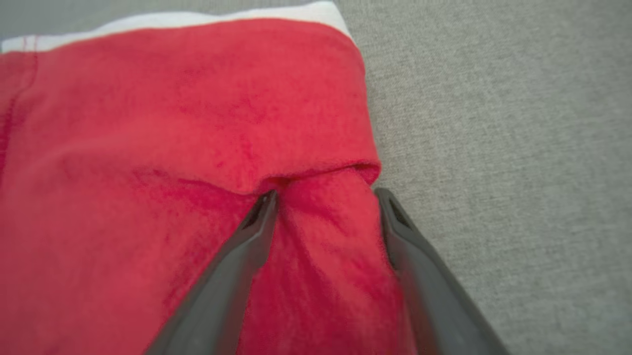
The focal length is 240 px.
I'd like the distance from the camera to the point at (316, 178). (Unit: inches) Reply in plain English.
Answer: From the viewpoint of this photo, the point at (316, 178) is 3.6 inches away.
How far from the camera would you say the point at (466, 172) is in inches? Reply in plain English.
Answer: The point at (466, 172) sits 3.9 inches from the camera.
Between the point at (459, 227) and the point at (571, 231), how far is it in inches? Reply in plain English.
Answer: In the real scene, the point at (571, 231) and the point at (459, 227) are separated by 1.6 inches, point to point.
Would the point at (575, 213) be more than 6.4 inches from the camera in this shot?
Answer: No
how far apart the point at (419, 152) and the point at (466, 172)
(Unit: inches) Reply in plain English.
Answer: From the point at (419, 152) to the point at (466, 172) it is 0.8 inches.
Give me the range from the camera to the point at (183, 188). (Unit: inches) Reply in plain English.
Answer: The depth of the point at (183, 188) is 3.9 inches.
